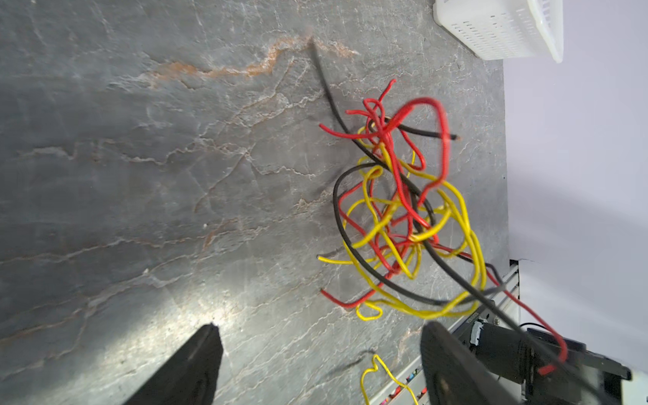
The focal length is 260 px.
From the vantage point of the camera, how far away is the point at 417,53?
1.014ft

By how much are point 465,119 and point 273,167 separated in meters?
0.363

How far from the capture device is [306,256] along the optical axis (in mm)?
196

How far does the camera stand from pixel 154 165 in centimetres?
12.8

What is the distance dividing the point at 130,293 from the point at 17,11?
118 millimetres

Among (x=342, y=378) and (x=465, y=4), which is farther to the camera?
(x=465, y=4)

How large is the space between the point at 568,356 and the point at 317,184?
0.358 meters

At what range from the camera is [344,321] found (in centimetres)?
22.5

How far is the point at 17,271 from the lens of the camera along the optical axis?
0.098 m

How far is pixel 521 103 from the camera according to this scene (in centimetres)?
57.9

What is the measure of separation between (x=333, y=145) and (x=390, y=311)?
0.169 metres

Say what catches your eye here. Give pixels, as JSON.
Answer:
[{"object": "cables", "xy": [402, 212]}]

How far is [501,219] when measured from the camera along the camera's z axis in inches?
21.42

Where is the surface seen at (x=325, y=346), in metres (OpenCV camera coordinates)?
(0.001, 0.106, 0.209)

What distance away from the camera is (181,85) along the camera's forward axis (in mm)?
136

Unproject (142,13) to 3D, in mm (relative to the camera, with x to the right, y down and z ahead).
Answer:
(-91, -88, 123)

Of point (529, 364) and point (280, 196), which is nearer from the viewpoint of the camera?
point (280, 196)

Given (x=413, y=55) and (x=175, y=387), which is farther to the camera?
(x=413, y=55)
